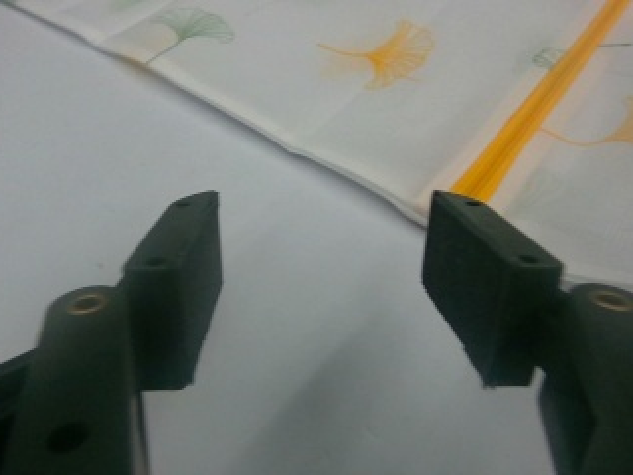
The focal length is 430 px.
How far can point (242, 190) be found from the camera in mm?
190

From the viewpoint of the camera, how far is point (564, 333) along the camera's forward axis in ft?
0.231

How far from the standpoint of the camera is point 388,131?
0.206m

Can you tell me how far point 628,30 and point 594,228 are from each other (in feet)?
0.506

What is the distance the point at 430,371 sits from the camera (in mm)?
138

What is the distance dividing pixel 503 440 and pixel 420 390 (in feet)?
0.085

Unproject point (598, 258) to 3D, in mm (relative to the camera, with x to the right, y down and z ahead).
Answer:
(102, 8, 160)

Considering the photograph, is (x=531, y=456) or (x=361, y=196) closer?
(x=531, y=456)

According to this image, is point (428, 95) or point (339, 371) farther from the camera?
point (428, 95)

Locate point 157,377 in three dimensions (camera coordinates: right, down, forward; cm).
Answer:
(-3.0, 2.6, 8.0)

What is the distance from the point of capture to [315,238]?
172 mm

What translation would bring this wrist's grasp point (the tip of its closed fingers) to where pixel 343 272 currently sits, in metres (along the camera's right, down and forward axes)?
(0.005, 0.011, 0.050)

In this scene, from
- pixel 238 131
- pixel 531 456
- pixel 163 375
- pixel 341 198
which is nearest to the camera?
pixel 163 375

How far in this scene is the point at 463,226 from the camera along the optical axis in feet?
0.303

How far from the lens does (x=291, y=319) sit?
15.1 centimetres

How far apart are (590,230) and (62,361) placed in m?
0.178

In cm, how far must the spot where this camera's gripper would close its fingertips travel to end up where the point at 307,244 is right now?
5.9

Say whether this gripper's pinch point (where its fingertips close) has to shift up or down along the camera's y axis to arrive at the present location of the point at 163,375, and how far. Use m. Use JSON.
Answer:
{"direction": "down", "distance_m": 0.024}

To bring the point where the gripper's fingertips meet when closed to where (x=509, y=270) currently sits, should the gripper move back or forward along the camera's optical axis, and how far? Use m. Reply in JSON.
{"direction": "back", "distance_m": 0.035}

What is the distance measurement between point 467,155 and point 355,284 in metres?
0.083

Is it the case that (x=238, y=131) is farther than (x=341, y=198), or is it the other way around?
(x=238, y=131)

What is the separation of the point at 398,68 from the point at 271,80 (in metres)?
0.069

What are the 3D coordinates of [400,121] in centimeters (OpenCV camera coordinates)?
(4.0, -5.6, 21.0)

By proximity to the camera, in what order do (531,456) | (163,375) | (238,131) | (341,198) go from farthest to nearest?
(238,131), (341,198), (531,456), (163,375)

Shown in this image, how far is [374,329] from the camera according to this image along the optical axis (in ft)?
0.485

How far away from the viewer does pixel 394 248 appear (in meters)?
0.168

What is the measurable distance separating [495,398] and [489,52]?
19.1 cm
